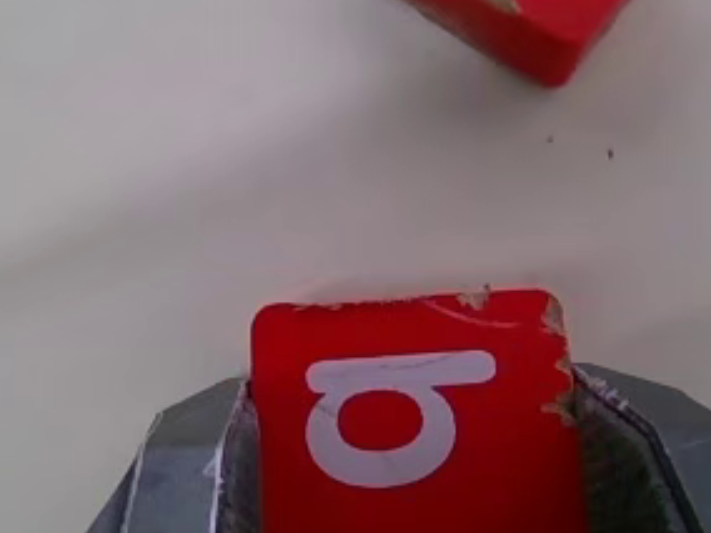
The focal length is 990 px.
Operator: between point (414, 309) and point (236, 186) which is further from camera
a) point (236, 186)
b) point (414, 309)
Robot: a) point (236, 186)
Operator: Please estimate how far point (632, 241) lies from point (414, 309).
a) 0.33m
b) 0.07m
c) 0.03m
d) 0.15m
Robot: c) 0.03m
Operator: Camera-wise, point (173, 193) or point (451, 499), which is closer?
a) point (173, 193)
b) point (451, 499)
Robot: b) point (451, 499)
Operator: farther from camera: point (632, 241) or point (637, 421)?
a) point (632, 241)
b) point (637, 421)
Robot: a) point (632, 241)
